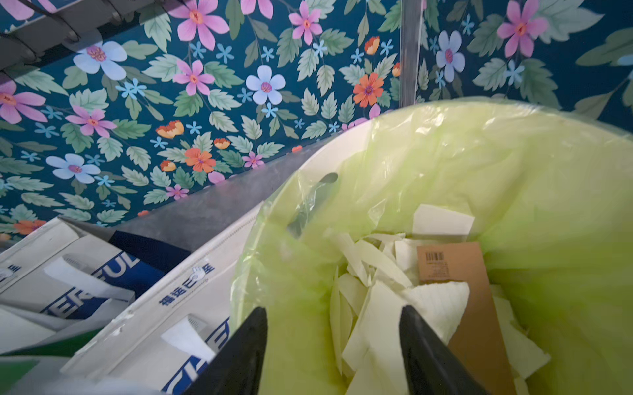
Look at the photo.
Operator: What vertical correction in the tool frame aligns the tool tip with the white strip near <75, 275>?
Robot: 14.7 cm down
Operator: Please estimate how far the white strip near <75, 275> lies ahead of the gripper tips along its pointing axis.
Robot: around 16.3 cm
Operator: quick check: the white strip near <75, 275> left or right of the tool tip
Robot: left
